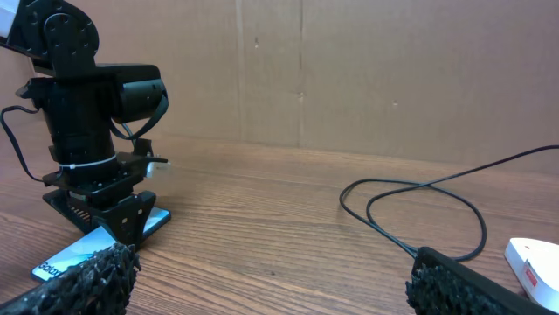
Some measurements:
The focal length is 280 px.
the white plug near [530, 254] lateral displacement from the gripper axis: Right by 28 centimetres.
remaining stroke from the fingertips to the white plug near [530, 254]: 17 centimetres.
